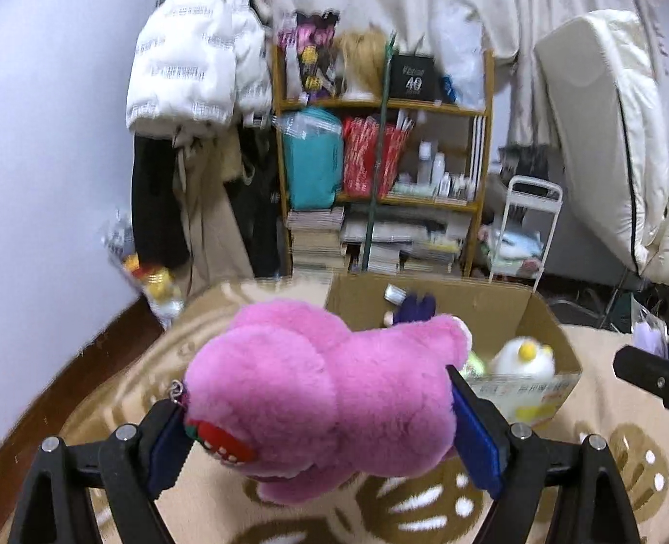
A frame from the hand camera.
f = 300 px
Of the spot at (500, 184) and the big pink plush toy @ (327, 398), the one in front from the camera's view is the big pink plush toy @ (327, 398).
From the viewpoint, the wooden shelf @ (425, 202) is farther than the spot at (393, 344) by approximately 84.5 centimetres.
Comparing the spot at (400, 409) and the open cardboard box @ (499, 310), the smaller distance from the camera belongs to the spot at (400, 409).
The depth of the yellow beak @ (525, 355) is 19.9 centimetres.
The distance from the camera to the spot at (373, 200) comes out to 88.9 centimetres.
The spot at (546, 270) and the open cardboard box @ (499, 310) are 123.3 centimetres apart.
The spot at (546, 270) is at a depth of 121.6 centimetres.
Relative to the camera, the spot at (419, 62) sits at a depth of 74.3 centimetres.
